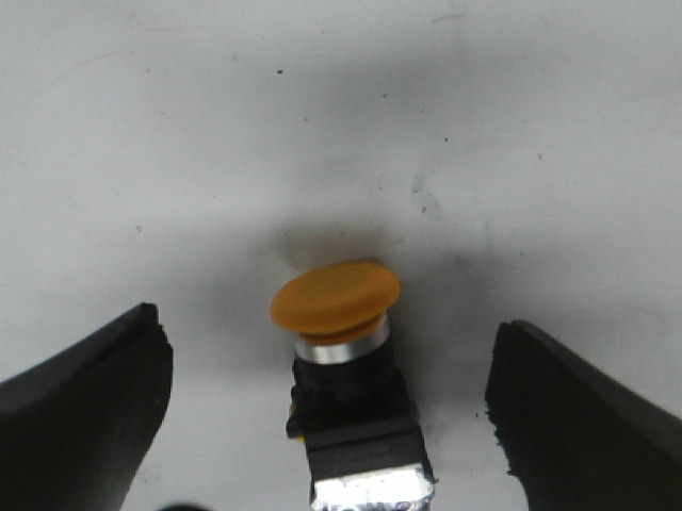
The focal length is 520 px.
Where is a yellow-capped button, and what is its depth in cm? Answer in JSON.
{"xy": [333, 302], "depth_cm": 14.3}
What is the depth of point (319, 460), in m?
0.15
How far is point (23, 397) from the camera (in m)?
0.07
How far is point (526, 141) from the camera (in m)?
0.17
